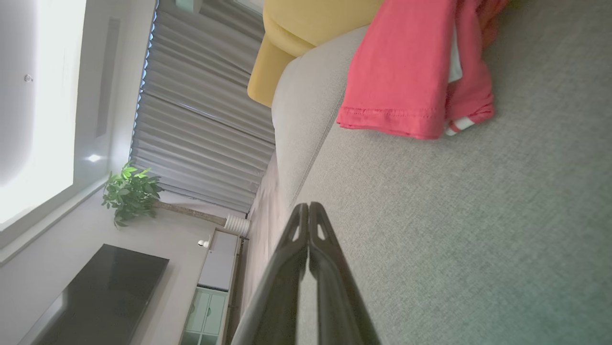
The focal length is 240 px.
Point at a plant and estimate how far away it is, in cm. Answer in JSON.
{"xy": [130, 195], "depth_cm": 301.9}
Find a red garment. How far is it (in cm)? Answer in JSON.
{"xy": [402, 99], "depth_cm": 17.6}
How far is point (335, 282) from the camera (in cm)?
6.4
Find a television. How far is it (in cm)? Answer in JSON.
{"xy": [92, 315], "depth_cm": 195.9}
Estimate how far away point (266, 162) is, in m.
3.986
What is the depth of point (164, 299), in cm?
241.1
